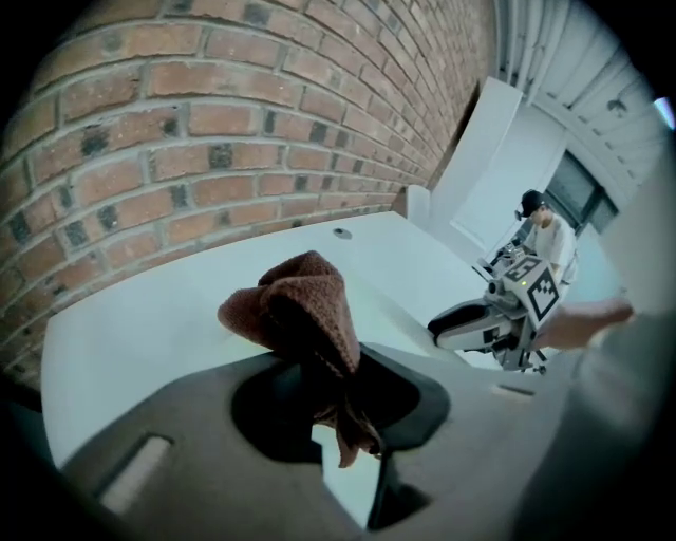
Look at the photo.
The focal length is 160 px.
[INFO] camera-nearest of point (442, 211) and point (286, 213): point (286, 213)
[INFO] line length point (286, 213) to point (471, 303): 429mm
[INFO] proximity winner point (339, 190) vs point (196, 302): point (196, 302)
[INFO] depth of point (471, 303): 212mm
